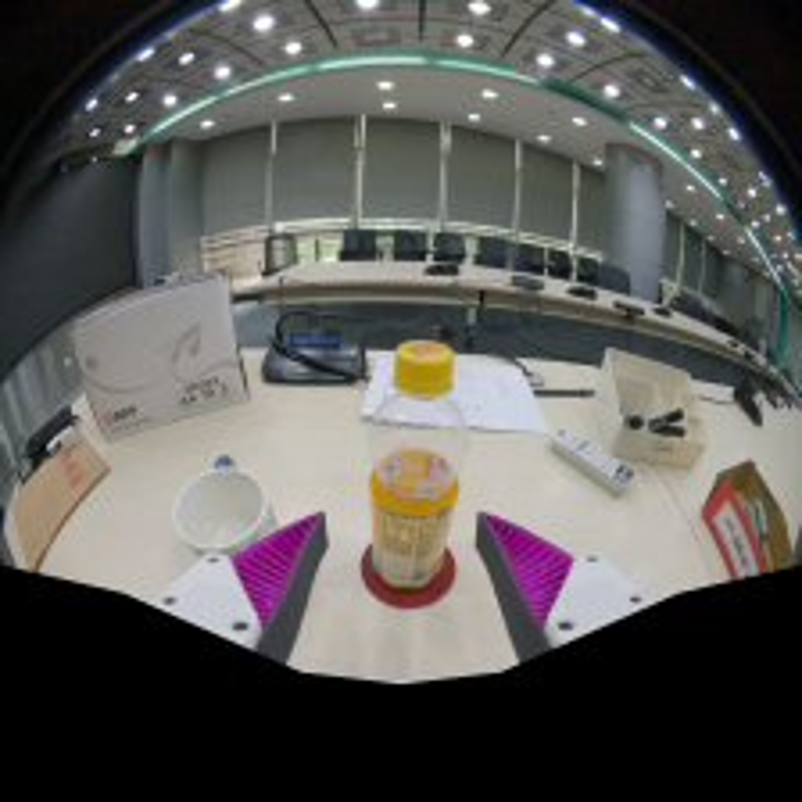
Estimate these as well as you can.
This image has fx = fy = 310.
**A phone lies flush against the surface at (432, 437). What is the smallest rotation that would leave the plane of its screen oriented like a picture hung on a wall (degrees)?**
24 deg.

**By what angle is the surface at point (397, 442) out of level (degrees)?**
73 deg.

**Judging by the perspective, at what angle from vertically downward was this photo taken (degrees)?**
58 deg.

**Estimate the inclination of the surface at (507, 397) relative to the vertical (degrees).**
87 deg.

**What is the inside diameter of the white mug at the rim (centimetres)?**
8.9 centimeters.

